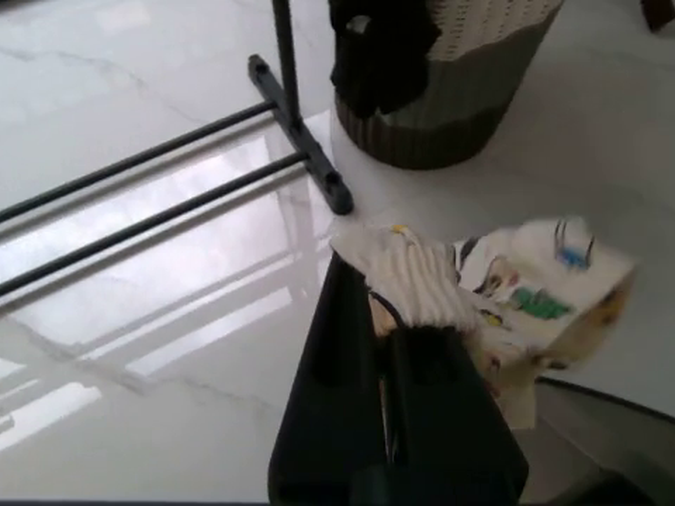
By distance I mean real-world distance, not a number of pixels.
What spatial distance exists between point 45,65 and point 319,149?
655 millimetres

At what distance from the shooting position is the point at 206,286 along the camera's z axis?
741mm

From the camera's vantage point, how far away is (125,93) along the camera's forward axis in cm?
93.6

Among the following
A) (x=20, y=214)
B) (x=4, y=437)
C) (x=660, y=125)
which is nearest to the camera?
(x=4, y=437)

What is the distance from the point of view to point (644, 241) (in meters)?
0.790

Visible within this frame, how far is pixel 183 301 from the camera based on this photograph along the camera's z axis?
0.728m

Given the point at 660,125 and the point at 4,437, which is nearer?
the point at 4,437

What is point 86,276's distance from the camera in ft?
2.450

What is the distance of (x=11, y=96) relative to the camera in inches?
36.50

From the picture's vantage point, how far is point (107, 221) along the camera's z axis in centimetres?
79.6

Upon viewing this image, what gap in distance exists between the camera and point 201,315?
28.29 inches

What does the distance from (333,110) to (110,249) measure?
0.495m

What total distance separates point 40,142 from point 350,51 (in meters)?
0.715

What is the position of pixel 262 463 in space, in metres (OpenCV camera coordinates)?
(-0.103, 0.287, 0.618)

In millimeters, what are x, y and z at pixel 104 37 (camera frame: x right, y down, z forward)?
(-523, -485, 1011)

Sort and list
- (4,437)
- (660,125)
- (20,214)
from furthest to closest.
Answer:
1. (660,125)
2. (20,214)
3. (4,437)

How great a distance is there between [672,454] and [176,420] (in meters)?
0.584

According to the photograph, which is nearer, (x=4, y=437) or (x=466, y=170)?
(x=4, y=437)

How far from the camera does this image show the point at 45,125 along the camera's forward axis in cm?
89.4

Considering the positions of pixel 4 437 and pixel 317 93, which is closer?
pixel 4 437

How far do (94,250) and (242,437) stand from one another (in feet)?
1.285

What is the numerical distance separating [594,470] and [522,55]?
51.7cm

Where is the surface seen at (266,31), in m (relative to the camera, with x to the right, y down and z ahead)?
(-0.161, -0.498, 1.025)
